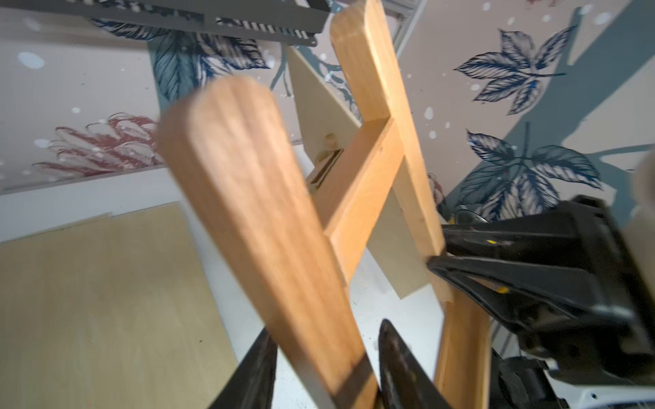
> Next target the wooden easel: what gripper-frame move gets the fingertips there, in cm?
1.6 to the left / 8.0 up / 2.2 back
